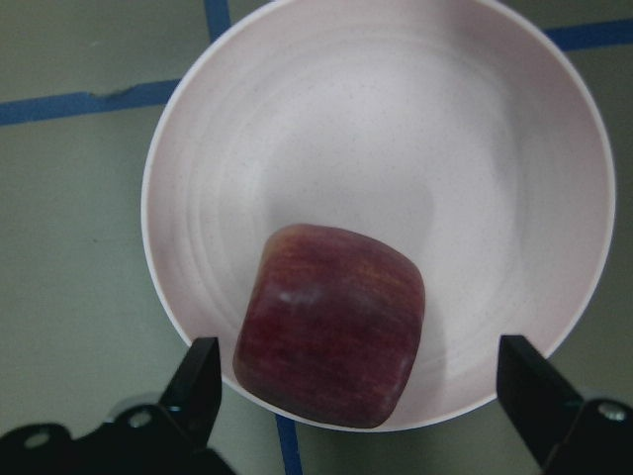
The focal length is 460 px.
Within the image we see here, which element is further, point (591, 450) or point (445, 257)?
point (445, 257)

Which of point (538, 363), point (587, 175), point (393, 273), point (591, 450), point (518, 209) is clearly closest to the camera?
point (591, 450)

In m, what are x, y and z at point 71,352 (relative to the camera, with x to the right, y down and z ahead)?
(-0.133, 0.062, 0.243)

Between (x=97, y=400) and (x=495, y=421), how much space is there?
218 millimetres

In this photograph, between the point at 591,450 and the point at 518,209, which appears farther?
the point at 518,209

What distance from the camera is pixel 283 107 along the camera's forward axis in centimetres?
20.0

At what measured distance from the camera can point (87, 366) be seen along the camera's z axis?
0.805 feet

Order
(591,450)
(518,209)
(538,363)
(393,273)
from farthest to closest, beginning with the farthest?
(518,209), (393,273), (538,363), (591,450)

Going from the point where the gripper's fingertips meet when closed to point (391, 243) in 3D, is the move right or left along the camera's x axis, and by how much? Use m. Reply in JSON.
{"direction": "right", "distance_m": 0.020}

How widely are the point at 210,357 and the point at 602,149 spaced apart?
0.167 m

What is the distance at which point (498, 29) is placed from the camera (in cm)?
17.5

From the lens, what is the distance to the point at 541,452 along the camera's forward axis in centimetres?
11.3

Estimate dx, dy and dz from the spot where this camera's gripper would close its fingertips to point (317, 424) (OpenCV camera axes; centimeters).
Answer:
(-1.4, 3.4, 2.0)

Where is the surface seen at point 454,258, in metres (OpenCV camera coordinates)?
(0.062, 0.011, 0.222)

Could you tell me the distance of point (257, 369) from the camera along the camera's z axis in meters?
0.156

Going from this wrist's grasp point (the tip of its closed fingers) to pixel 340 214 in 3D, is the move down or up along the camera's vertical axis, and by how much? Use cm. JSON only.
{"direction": "up", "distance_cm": 4.8}

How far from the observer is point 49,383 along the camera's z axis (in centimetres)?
24.9

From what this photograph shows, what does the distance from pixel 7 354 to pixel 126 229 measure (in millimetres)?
101

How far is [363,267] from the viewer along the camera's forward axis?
0.159 metres

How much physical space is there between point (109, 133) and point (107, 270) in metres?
0.068

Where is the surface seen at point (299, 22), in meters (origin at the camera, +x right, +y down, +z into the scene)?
(-0.010, -0.083, 0.179)

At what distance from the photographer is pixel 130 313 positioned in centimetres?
23.5

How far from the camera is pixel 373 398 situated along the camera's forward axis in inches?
6.11

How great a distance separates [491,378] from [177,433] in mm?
168

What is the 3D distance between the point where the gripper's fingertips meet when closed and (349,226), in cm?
7.2

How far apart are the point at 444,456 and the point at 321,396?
145 millimetres

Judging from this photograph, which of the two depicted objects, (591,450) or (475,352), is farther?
(475,352)
